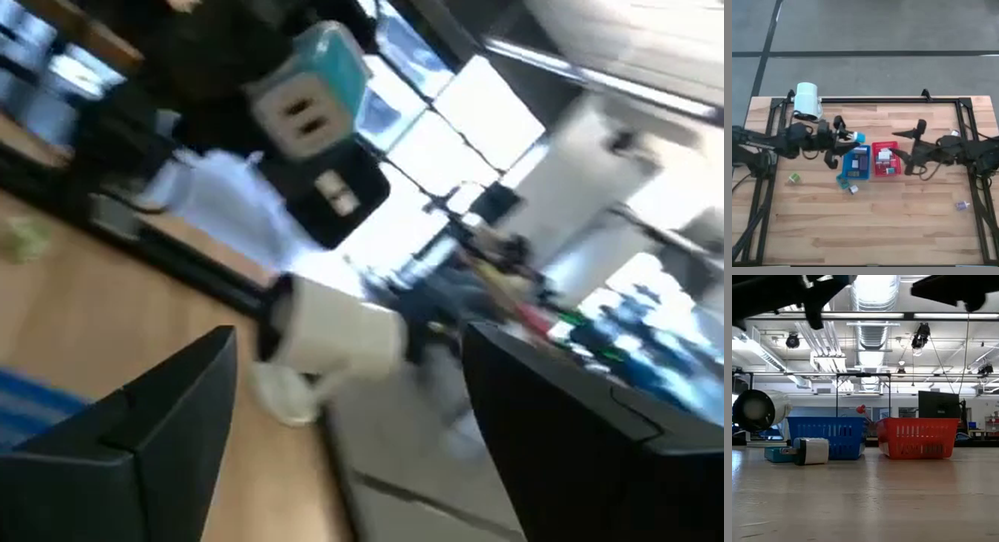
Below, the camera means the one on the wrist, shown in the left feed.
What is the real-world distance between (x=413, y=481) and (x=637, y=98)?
274.8cm

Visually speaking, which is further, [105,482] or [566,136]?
[566,136]

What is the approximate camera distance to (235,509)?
0.422 meters

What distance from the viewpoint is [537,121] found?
4722 mm

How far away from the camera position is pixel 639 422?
6.9 cm

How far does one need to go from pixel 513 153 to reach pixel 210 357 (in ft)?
16.469

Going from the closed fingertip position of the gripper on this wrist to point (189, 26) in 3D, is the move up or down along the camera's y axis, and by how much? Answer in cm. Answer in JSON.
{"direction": "up", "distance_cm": 12.3}

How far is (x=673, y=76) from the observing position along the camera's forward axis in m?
3.597

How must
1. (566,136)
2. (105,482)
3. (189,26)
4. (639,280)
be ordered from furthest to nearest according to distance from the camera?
1. (566,136)
2. (639,280)
3. (189,26)
4. (105,482)

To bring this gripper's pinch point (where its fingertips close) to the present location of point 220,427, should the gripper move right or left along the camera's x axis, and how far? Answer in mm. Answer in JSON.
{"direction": "left", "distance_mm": 26}

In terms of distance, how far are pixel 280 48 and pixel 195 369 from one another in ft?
0.464

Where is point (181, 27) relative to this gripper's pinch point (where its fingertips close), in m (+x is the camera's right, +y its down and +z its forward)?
(-0.078, -0.123, 0.095)

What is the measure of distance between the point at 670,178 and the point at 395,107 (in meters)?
2.556

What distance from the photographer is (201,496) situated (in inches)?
3.13

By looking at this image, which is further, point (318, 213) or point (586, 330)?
point (586, 330)

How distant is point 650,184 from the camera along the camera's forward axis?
475.6 centimetres

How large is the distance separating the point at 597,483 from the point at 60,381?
423 mm

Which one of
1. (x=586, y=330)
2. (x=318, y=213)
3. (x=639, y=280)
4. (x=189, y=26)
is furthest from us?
(x=639, y=280)

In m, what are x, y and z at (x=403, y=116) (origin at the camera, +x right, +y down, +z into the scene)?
(0.352, -1.360, 4.368)

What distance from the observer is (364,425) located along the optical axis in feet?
8.105

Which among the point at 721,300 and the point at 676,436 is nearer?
the point at 676,436

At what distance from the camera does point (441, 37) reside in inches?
165.56

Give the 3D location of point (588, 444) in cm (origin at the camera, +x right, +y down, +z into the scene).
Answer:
(3.1, 2.4, 7.1)

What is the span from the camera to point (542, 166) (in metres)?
4.807

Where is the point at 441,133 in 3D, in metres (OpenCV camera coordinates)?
(0.702, -1.251, 4.534)

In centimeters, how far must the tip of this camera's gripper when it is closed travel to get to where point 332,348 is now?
43.5

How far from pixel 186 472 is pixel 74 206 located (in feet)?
1.846
